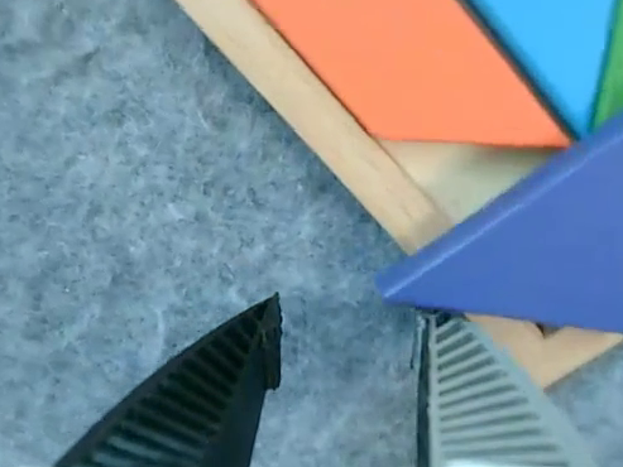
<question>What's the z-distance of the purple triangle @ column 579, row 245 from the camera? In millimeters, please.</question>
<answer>Approximately 105 mm</answer>
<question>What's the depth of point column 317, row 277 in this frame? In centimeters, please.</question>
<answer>Approximately 13.0 cm</answer>
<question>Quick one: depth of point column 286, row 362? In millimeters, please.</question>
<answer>Approximately 137 mm</answer>
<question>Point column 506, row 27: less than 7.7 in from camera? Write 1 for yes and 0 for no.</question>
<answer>1</answer>
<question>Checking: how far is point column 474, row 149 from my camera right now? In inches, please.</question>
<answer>Approximately 4.6 in</answer>
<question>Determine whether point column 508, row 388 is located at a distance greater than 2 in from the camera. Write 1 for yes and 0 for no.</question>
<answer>1</answer>
